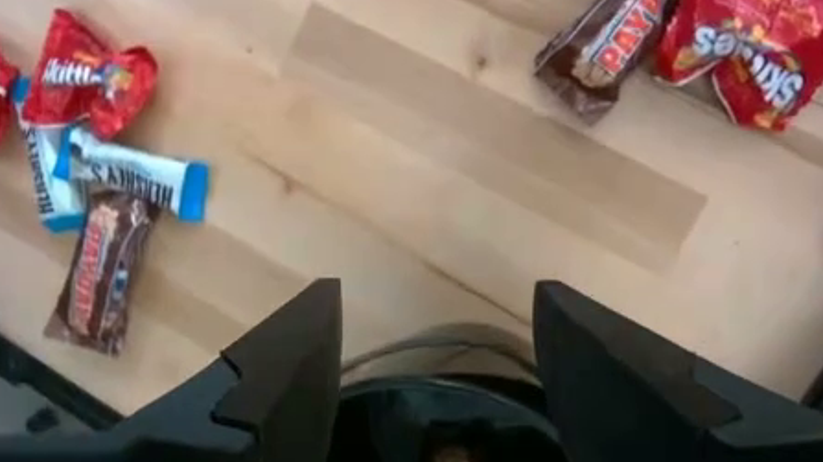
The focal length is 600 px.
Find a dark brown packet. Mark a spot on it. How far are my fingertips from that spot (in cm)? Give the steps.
Where the fingertips would meet: at (453, 312), depth ≈ 10.9 cm
Dark brown packet: at (91, 315), depth ≈ 34.1 cm
Forward = object depth - fingertip depth = 34.1 - 10.9 = 23.2 cm
Right of the fingertips ≈ -18.4 cm
Down from the fingertips ≈ 4.2 cm
Straight-line distance = sqrt(forward^2 + right^2 + down^2) = sqrt(23.2^2 + (-18.4)^2 + 4.2^2) = 29.9 cm
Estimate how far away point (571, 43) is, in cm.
26.7
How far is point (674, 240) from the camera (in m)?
0.283
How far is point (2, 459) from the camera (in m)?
0.035
